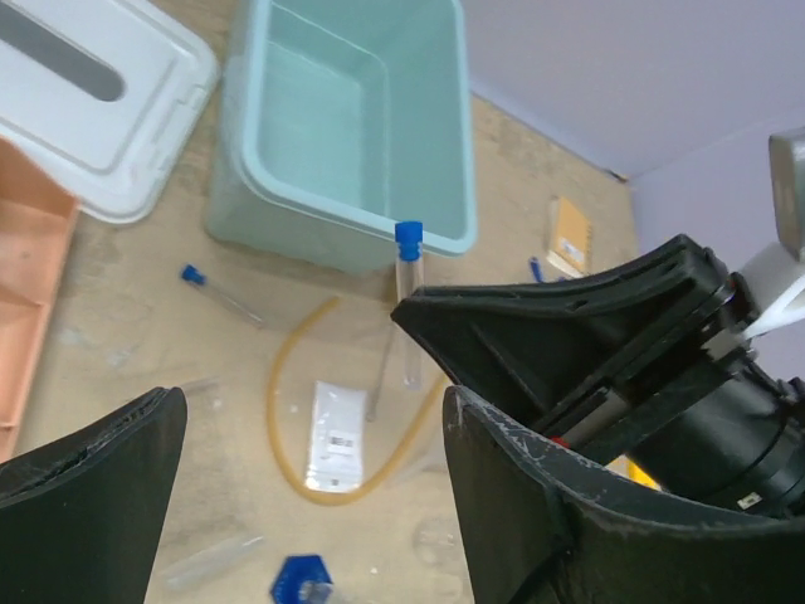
### If the white lid @ (82, 76) and the blue cap @ (408, 229) were both pushed leftward across the camera's view, which of the blue cap @ (408, 229) or the white lid @ (82, 76) would be in the lead?
The white lid

### In a coordinate system for this image where y increases upward, would the blue cap @ (408, 229) get a higher y value than the white lid @ (82, 76)?
No

### With y measured downward from the top of the image, whose center has the higher y number, the blue cap @ (408, 229) or the white lid @ (82, 76)?
The blue cap

### If the gripper swept sideways toward the white lid @ (82, 76), which of its sides, right or left, would the gripper reach first, as seen from the camera?
Right

